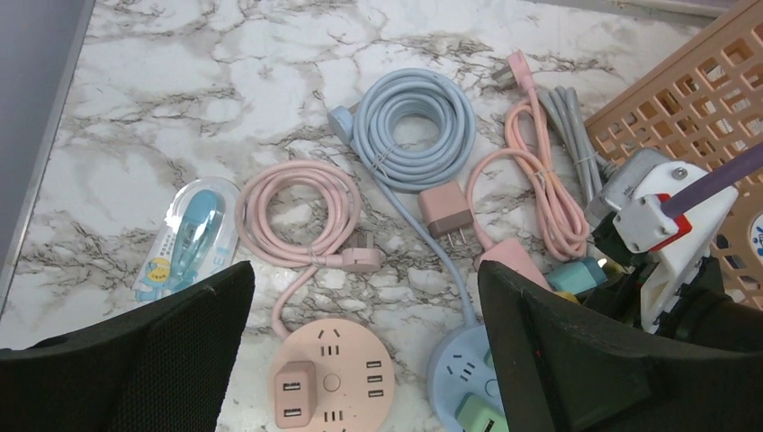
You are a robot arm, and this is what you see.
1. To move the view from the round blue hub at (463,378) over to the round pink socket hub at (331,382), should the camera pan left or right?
left
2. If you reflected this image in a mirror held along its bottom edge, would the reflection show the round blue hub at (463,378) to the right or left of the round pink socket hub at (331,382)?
right
